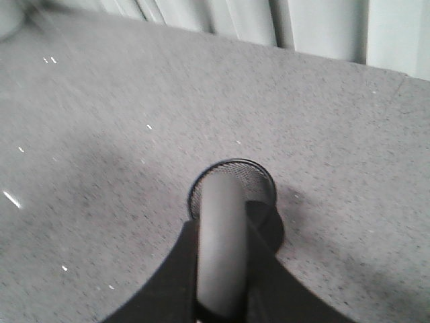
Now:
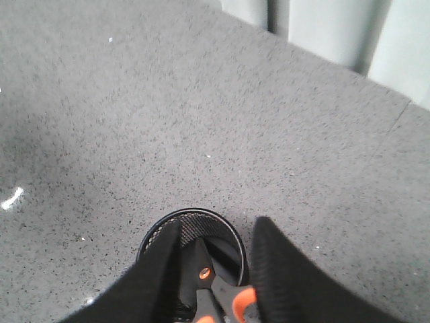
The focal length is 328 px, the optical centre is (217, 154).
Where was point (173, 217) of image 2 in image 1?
[214, 166]
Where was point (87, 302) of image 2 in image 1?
[145, 265]
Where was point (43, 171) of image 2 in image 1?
[103, 173]
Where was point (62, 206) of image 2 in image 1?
[120, 196]
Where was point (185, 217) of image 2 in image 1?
[223, 164]
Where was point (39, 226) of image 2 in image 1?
[102, 213]
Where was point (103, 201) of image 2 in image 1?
[154, 188]
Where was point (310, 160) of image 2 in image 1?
[326, 132]
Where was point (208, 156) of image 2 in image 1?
[238, 142]
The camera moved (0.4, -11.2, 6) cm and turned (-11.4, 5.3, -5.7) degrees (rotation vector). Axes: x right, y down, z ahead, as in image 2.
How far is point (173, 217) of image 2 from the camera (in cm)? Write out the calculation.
Same point in image 1: (214, 166)
Lens distortion: small
With the camera's turn undone = (214, 166) rotated by (11.4, -5.3, 5.7) degrees = (185, 98)
Parallax in y = 98 - 217 = -119 px
Pixels from centre = 98 - 154 = -56 px
Depth = (focal length * move down - pixels from centre * move ahead) / parallax = (328 * (-11.2) - (-56) * 6) / (-119) = (-3673.6 - (-336)) / (-119) = -3337.6 / (-119) = 28.0 cm
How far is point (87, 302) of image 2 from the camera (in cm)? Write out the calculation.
Same point in image 1: (145, 265)
Lens distortion: small
With the camera's turn undone = (145, 265) rotated by (11.4, -5.3, 5.7) degrees = (109, 189)
Parallax in y = 189 - 302 = -113 px
Pixels from centre = 189 - 154 = 35 px
Depth = (focal length * move down - pixels from centre * move ahead) / parallax = (328 * (-11.2) - 35 * 6) / (-113) = (-3673.6 - 210) / (-113) = -3883.6 / (-113) = 34.4 cm
